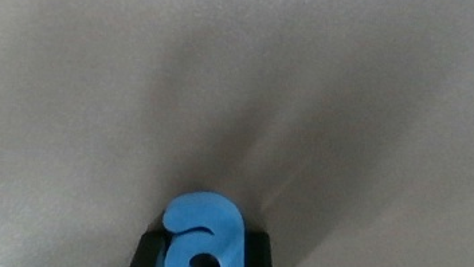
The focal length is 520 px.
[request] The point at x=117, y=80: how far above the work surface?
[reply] Approximately 0.000 metres.
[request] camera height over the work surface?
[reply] Approximately 0.151 metres.
